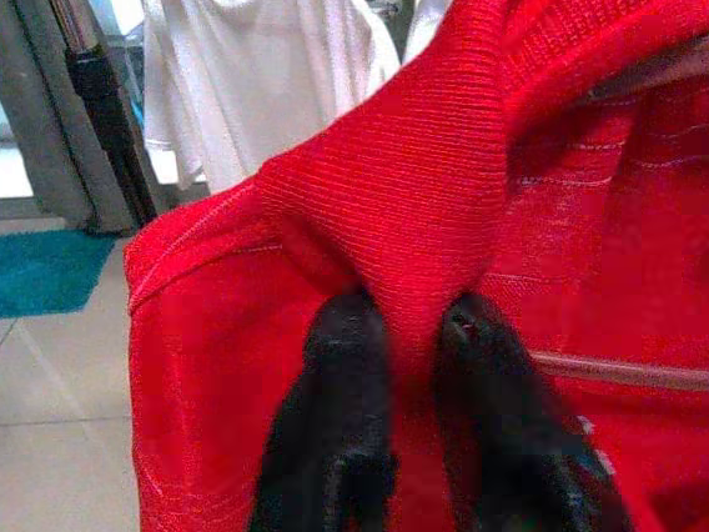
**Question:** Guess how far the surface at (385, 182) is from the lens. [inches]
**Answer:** 3.0 inches

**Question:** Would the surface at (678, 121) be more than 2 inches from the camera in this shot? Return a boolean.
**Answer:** True

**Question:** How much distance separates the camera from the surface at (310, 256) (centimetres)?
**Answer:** 9.5 centimetres

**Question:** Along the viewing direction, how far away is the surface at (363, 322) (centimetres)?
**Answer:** 7.7 centimetres

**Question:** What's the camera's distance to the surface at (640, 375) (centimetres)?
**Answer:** 10.6 centimetres

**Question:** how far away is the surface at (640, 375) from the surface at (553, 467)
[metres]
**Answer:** 0.061 metres

